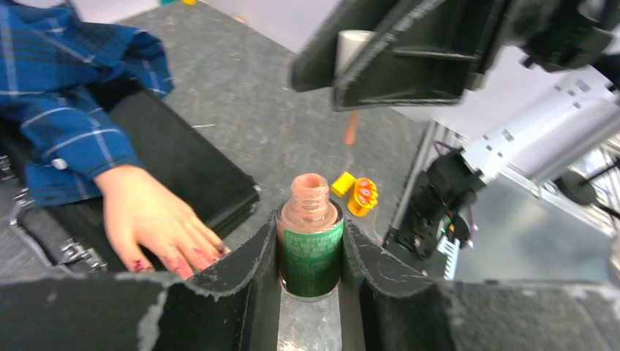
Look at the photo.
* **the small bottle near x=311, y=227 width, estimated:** 2.1 cm
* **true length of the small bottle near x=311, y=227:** 4.7 cm
